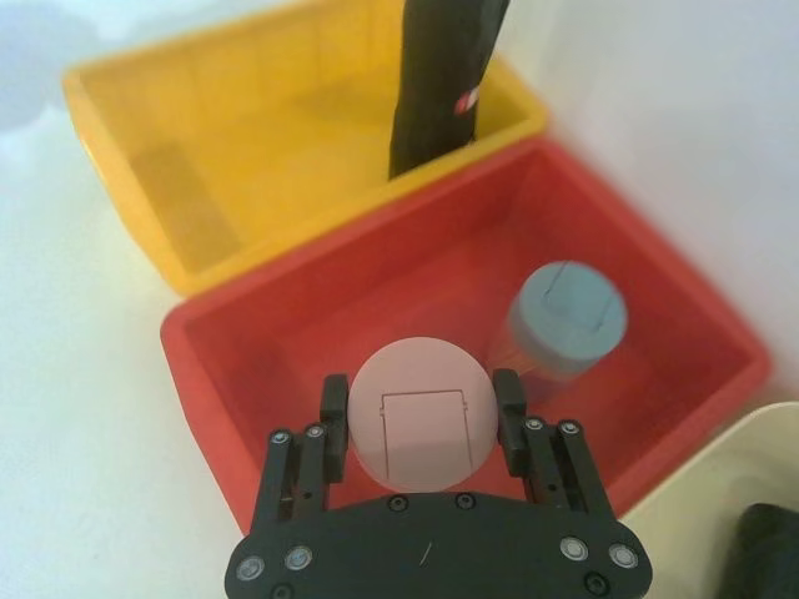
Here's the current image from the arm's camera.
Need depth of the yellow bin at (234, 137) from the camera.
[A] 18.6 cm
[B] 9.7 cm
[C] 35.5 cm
C
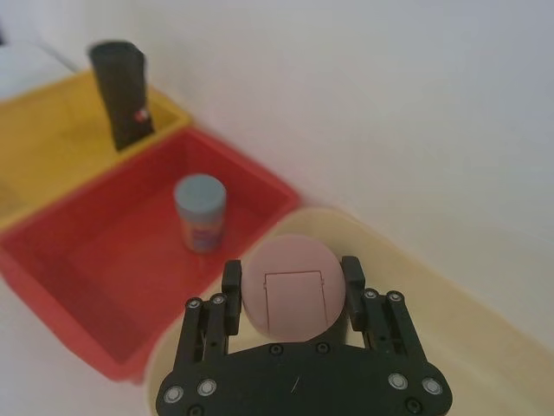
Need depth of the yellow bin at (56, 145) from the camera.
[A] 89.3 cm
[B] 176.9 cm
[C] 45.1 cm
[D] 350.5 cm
C
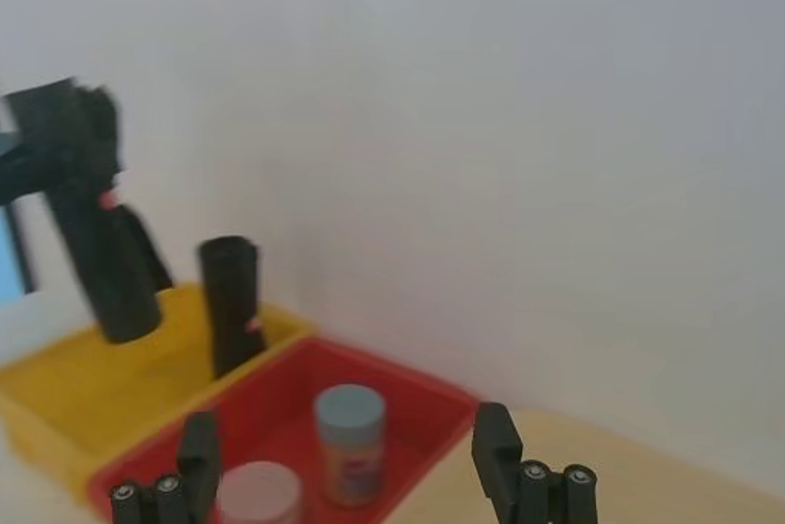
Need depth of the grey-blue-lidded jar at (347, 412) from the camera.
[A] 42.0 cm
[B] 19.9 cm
A
